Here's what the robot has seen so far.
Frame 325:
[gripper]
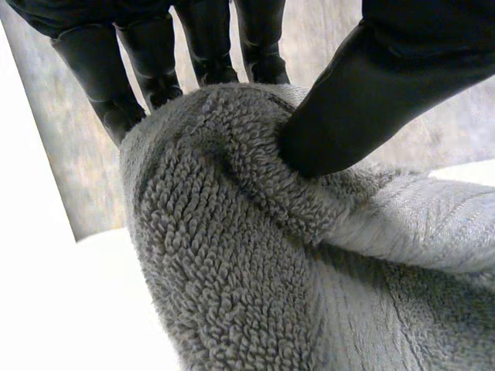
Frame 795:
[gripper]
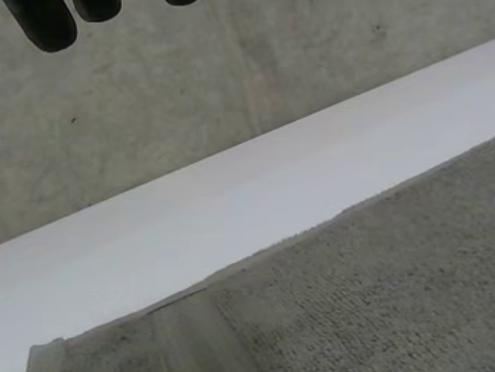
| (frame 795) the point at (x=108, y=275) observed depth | 45.0 cm |
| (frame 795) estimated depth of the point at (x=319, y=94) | 73.5 cm |
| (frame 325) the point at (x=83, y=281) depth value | 44.7 cm |
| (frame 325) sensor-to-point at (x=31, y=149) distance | 54.8 cm |
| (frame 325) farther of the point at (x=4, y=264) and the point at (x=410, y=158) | the point at (x=410, y=158) |
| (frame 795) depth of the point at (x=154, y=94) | 65.6 cm |
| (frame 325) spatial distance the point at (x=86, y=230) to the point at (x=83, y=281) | 19.7 cm |
